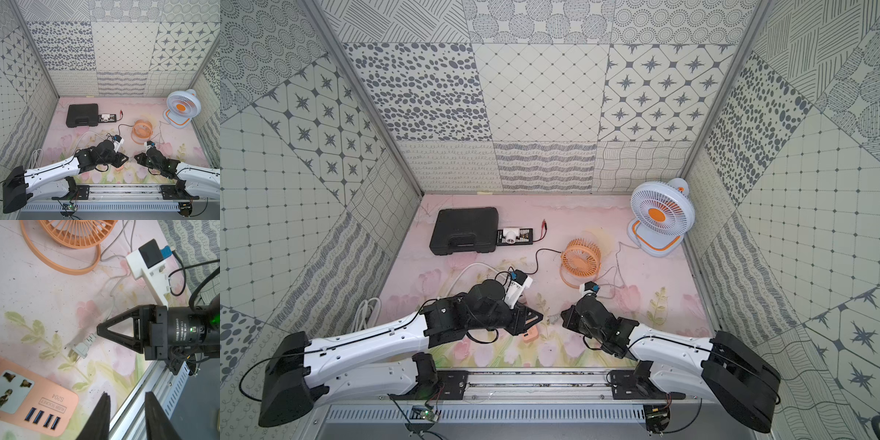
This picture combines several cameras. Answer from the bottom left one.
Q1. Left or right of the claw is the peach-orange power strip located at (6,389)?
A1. I'm going with left.

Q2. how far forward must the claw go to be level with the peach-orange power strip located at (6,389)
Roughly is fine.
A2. Looks like 4 cm.

